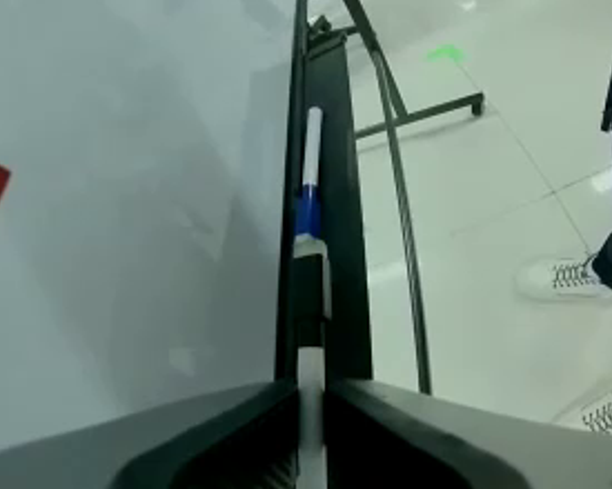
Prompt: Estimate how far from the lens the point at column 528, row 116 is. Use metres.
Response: 1.054 m

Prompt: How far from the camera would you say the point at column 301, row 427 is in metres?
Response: 0.108 m

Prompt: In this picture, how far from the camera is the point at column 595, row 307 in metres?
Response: 0.730 m

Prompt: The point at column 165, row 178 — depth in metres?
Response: 0.123 m

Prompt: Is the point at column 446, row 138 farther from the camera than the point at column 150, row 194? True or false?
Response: True

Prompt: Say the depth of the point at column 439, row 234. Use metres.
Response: 1.042 m

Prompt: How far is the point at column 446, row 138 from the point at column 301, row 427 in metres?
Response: 1.273 m

